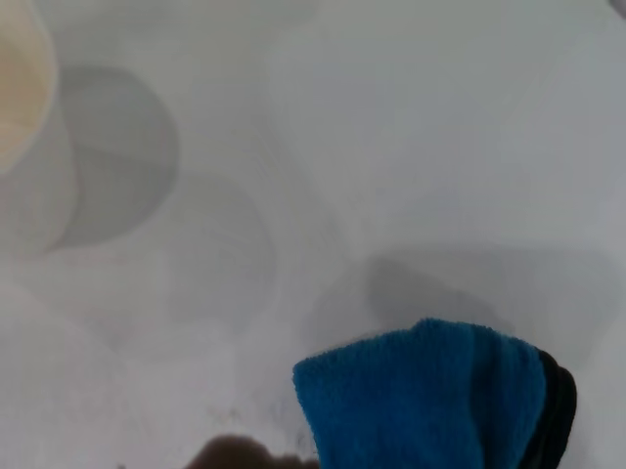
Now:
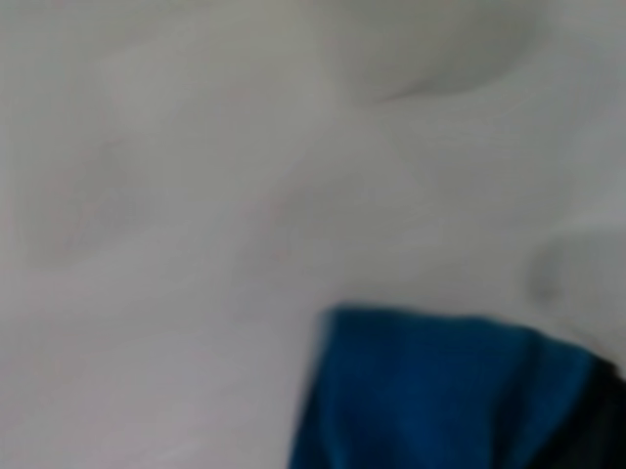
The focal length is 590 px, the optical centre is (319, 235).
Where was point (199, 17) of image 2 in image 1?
out of view
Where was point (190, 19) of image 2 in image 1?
out of view
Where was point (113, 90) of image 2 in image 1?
out of view
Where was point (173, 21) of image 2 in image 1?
out of view
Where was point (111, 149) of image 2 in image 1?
out of view
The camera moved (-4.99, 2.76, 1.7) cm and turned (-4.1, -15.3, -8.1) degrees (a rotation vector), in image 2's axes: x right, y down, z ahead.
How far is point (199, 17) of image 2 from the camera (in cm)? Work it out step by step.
Match in image 1: out of view, so can't triangulate
Estimated depth ≈ 25.0 cm
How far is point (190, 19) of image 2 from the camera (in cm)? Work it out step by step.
Match in image 1: out of view, so can't triangulate
Estimated depth ≈ 25.1 cm
